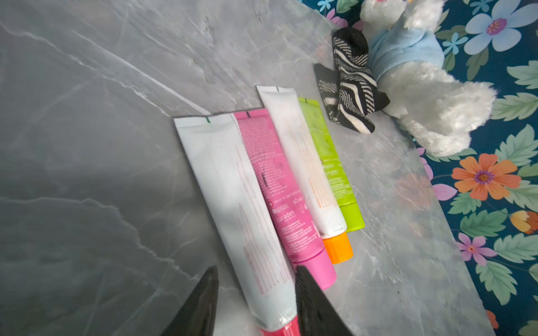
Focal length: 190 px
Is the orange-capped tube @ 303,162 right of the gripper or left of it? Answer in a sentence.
For alignment with the orange-capped tube @ 303,162, the direction of travel is right.
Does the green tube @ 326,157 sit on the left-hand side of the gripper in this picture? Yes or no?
No
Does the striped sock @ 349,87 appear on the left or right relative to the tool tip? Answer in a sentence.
To reach the striped sock @ 349,87, the hand has to go right.
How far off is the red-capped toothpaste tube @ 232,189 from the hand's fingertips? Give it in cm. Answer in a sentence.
The Euclidean distance from the gripper fingertips to the red-capped toothpaste tube @ 232,189 is 5.5 cm.
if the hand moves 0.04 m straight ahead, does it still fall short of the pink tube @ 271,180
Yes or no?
Yes
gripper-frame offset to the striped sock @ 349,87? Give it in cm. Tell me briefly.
You'd move 12.8 cm right, 6.4 cm up and 23.2 cm forward.
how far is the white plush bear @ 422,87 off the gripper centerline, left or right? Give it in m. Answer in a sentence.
The arm's lateral step to align the jaws with the white plush bear @ 422,87 is 0.240 m right.
